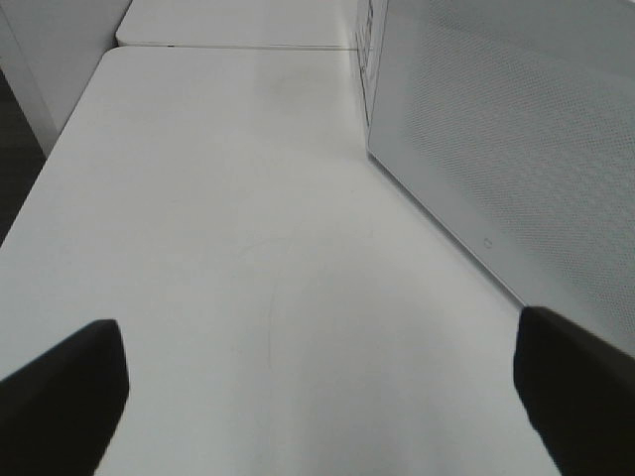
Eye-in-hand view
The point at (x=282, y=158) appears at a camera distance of 55.0 centimeters.
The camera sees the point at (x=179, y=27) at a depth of 73.6 centimeters.
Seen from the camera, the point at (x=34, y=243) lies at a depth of 45.8 centimeters.
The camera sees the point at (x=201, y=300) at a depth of 42.3 centimeters.
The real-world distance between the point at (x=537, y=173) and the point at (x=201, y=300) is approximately 28.5 centimeters.
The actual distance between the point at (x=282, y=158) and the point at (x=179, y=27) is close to 33.1 centimeters.
